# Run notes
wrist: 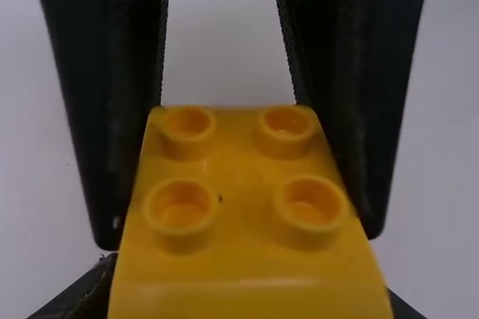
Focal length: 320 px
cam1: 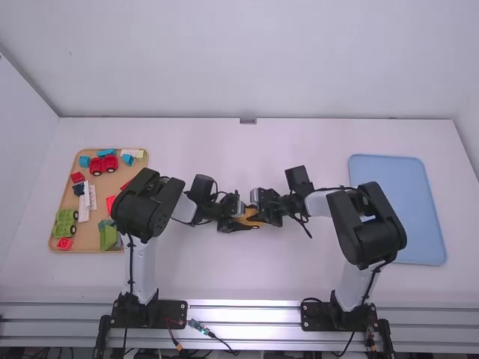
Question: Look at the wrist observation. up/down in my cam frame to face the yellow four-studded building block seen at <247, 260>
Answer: Needs to go up.

